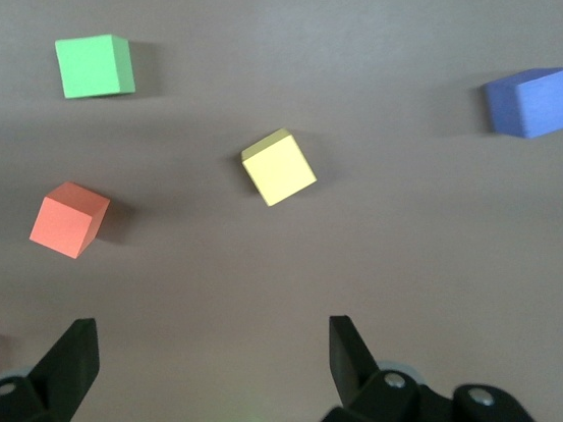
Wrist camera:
in the picture, is the yellow cube at (280, 171) down or up relative to the matte green foam cube at (94, 62)?
Down.
If the yellow cube at (280, 171) stays put, which way does the orange block at (71, 212) go to reach it, right or left?
Right.
Relative to the yellow cube at (280, 171), tell me if the matte green foam cube at (94, 62) is right or left in the image.
Left.
